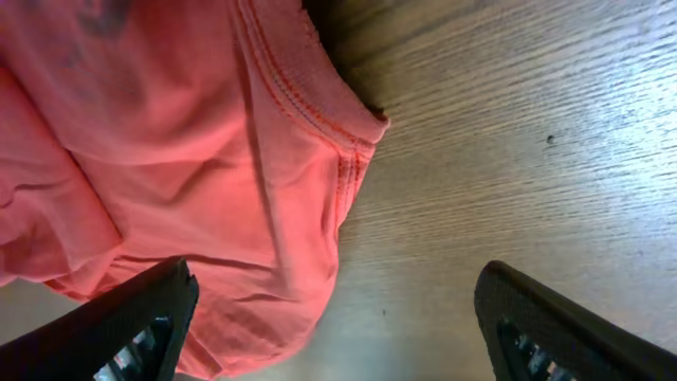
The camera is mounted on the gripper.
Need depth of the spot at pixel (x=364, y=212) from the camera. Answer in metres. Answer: 0.167
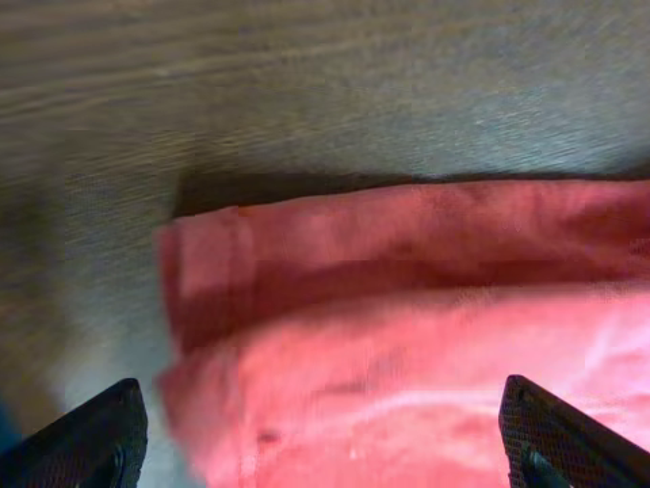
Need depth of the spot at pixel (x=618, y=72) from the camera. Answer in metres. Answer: 0.164
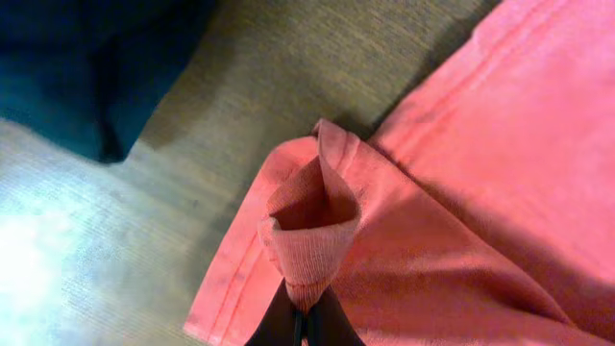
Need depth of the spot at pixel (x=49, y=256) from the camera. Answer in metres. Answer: 0.151
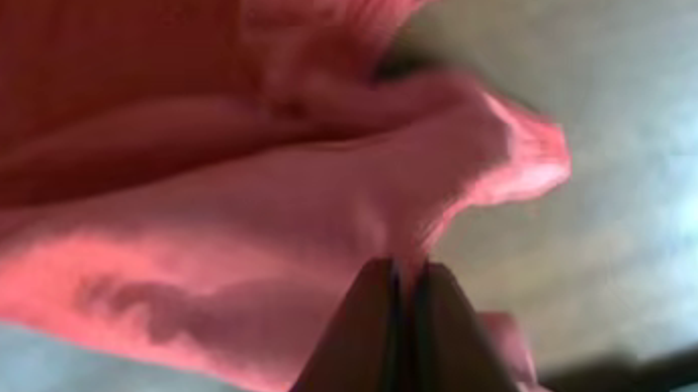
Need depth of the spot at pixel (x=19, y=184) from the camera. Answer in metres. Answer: 0.395
